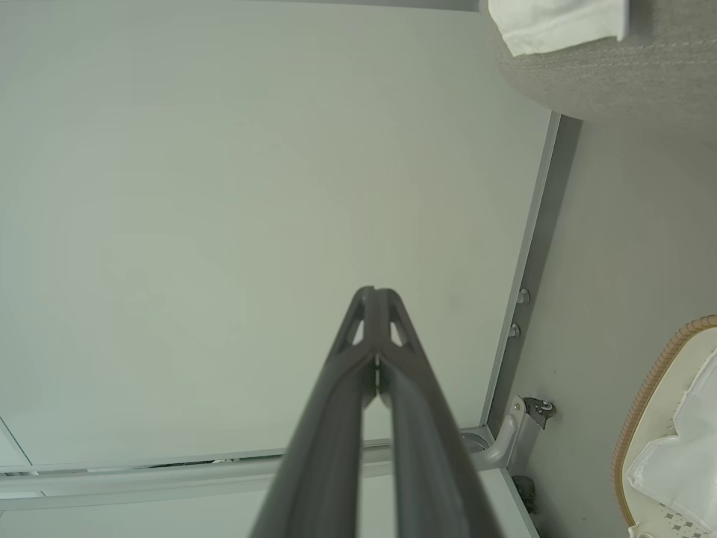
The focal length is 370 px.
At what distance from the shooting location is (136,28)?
57.0 centimetres

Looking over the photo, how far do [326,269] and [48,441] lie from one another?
0.85m

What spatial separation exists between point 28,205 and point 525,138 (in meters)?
0.88

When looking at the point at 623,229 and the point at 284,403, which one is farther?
the point at 284,403

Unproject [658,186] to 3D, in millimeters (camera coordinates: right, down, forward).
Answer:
(470, -130, 558)

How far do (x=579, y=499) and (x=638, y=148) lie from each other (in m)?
0.68

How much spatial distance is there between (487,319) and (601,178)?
13.96 inches

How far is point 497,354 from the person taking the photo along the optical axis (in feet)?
2.80

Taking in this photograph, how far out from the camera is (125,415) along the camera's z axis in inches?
33.84

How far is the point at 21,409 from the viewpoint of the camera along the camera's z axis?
0.82 m

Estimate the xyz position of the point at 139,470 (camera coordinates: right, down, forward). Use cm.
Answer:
(-55.0, 50.4, 86.9)

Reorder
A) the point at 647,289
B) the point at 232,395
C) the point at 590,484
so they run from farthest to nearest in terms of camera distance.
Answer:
the point at 232,395
the point at 590,484
the point at 647,289

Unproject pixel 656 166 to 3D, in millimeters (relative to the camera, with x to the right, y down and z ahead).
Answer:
(469, -163, 562)

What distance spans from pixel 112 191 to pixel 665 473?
91.4 cm

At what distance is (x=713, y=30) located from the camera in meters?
0.15

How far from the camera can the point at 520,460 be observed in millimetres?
919

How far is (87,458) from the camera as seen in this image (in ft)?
2.98

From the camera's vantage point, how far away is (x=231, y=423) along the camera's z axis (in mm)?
890

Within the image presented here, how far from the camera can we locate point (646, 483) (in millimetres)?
395

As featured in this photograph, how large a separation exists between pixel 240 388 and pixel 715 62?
901 mm

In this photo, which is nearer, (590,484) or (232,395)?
(590,484)

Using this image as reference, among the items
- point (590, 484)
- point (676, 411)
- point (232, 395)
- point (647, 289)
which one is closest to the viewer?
point (676, 411)

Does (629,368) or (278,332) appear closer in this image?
(629,368)
